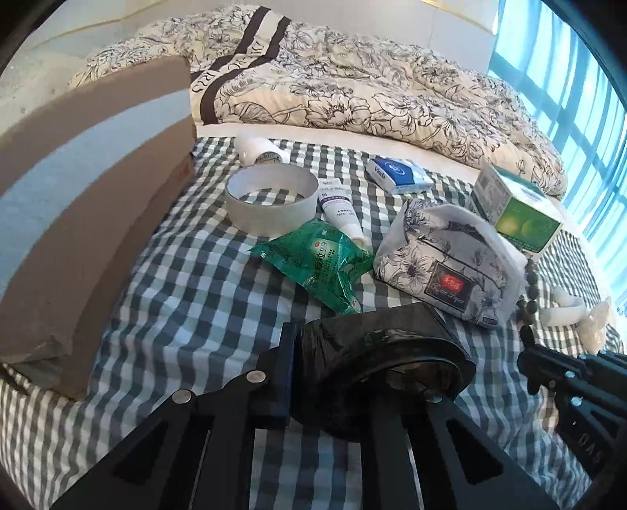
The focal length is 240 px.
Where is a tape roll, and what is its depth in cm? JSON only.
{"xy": [275, 220], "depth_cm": 18.0}
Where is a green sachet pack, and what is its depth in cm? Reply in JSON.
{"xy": [314, 255], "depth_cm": 14.5}
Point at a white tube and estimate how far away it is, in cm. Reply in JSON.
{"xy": [334, 197], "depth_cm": 21.8}
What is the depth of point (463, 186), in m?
0.277
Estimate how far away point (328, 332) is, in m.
0.090
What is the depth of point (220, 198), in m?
0.218
